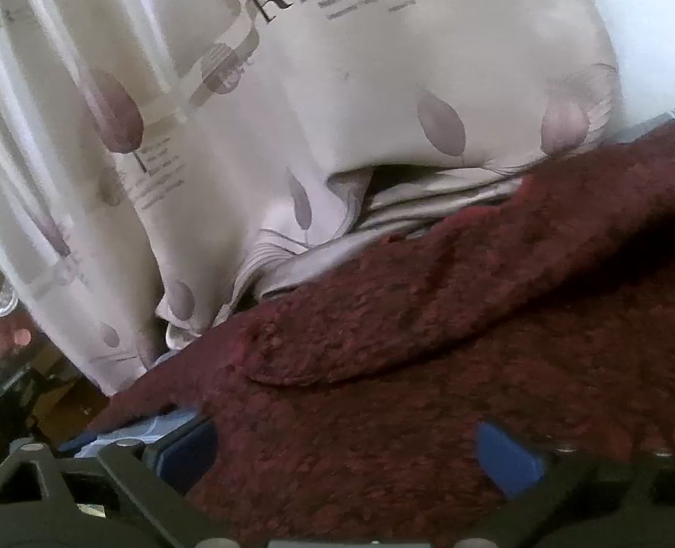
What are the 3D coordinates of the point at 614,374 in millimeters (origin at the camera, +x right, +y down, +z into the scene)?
(104, 36, 138)

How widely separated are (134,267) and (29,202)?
390 mm

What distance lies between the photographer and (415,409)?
0.654 ft

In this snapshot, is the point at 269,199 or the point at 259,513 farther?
the point at 269,199

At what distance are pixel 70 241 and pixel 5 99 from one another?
12.71 inches

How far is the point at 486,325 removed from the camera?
0.716ft

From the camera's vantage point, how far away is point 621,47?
1.101ft

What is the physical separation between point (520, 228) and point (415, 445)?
157 millimetres

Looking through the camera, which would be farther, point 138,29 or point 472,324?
point 138,29

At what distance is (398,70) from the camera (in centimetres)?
42.8

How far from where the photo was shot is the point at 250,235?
0.68 metres

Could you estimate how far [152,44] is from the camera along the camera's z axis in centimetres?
55.3

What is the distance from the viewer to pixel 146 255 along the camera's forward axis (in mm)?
784

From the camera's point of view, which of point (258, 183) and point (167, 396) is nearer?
point (167, 396)

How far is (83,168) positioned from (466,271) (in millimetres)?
728

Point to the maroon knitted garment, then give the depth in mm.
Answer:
(560, 348), 171 mm

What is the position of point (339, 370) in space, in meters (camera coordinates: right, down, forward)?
(0.001, 0.059, 0.267)

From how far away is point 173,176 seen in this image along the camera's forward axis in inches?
23.12
